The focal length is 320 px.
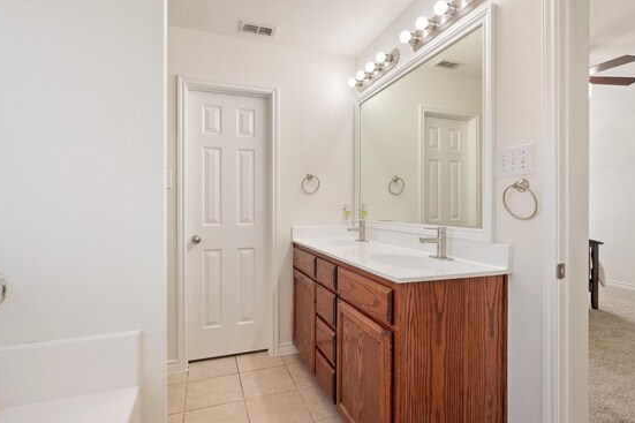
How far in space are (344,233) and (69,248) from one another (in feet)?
6.22

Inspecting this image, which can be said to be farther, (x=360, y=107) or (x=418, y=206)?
(x=360, y=107)

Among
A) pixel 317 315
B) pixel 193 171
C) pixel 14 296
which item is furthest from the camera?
pixel 193 171

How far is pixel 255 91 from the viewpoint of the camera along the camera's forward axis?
8.07 feet

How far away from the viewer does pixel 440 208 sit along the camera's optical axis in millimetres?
1820

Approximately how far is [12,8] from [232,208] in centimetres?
160

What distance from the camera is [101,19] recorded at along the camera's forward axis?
43.2 inches

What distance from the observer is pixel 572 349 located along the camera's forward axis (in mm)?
1167

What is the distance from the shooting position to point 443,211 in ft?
5.90

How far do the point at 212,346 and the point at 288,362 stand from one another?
0.59 m

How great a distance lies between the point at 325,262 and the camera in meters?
1.86

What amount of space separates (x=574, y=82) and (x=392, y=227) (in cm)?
125

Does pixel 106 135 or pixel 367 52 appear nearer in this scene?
pixel 106 135

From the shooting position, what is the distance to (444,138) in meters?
1.82

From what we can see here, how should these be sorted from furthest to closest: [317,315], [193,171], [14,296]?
1. [193,171]
2. [317,315]
3. [14,296]

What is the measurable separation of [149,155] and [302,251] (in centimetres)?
133

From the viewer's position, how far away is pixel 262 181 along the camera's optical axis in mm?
2552

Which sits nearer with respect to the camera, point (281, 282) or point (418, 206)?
point (418, 206)

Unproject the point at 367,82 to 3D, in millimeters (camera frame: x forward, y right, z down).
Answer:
(2500, 381, -989)

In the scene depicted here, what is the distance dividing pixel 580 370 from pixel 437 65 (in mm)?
1556

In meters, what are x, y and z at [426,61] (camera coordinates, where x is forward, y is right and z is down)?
(1.88, 0.63, -0.86)

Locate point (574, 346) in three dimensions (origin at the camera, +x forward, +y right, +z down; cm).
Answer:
(117, 94, 49)

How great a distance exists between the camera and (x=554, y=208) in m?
1.16
